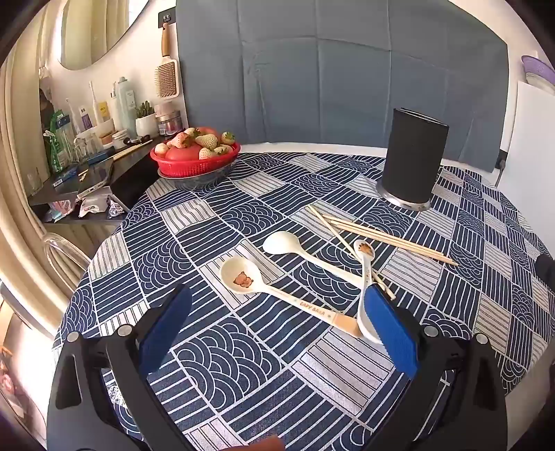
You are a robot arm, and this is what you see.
How far is pixel 191,105 away from pixel 192,234? -> In the real scene, pixel 191,105 and pixel 192,234 are separated by 0.447 metres, point to point.
Pixel 191,105 or pixel 192,234, farther from camera? -> Between pixel 191,105 and pixel 192,234, the object deeper in the scene is pixel 191,105.
is pixel 259,320 nearer to camera compared to pixel 224,108 -> Yes.
Depth to pixel 349,251, please. -> Looking through the camera, pixel 349,251 is about 0.253 metres away.
Pixel 379,223 vs pixel 134,69: is the first one farther from the camera? -> No.
